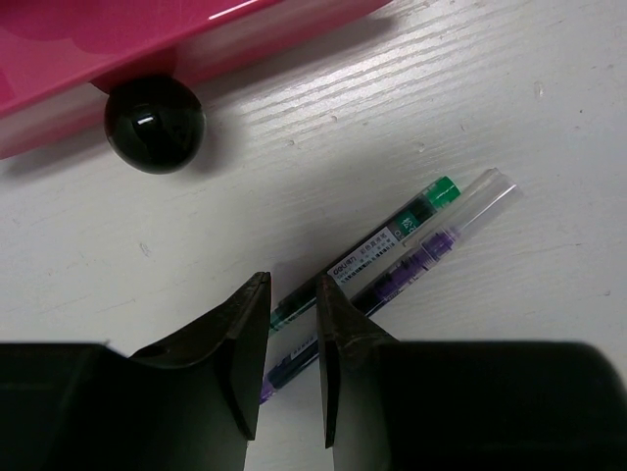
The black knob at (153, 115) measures 1.2 in across.
